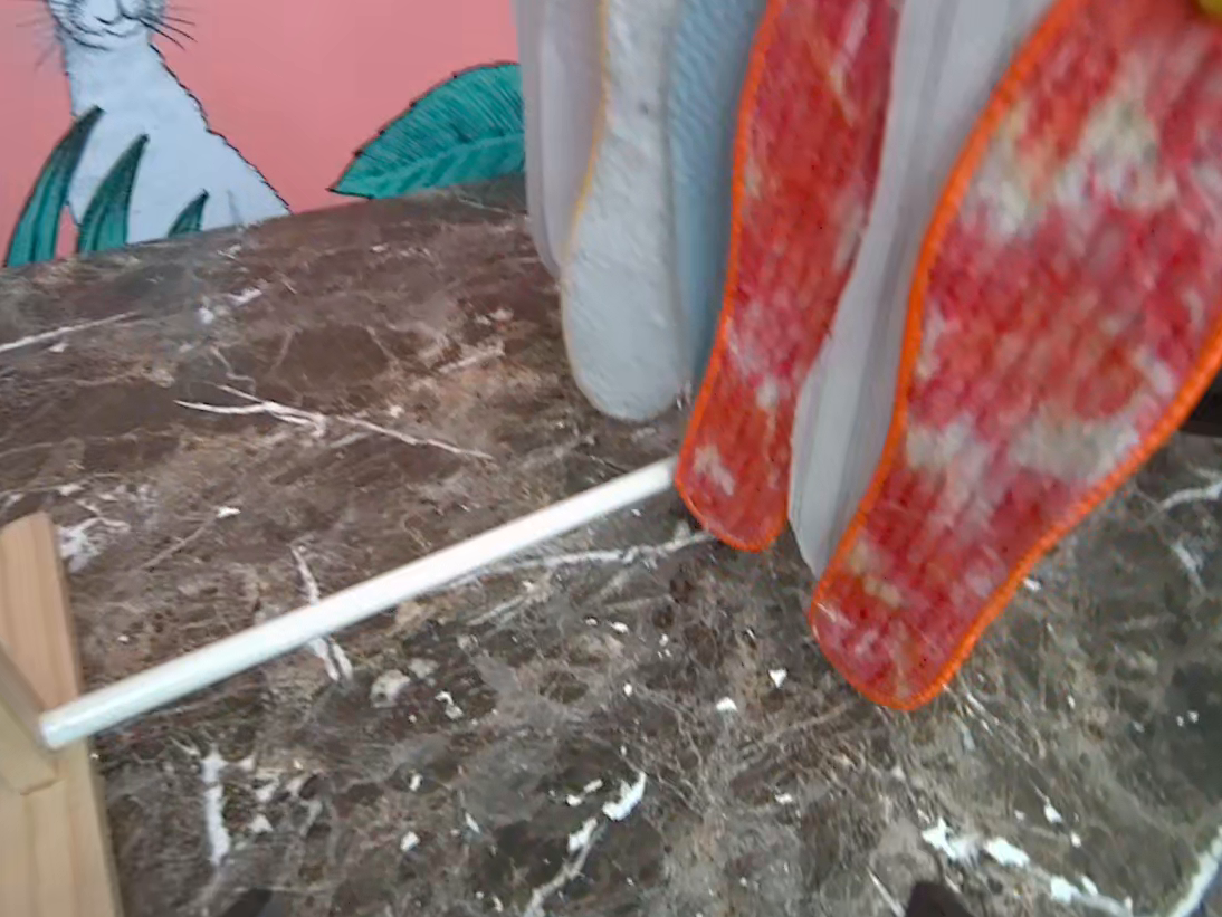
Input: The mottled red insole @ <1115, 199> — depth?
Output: around 17.8 centimetres
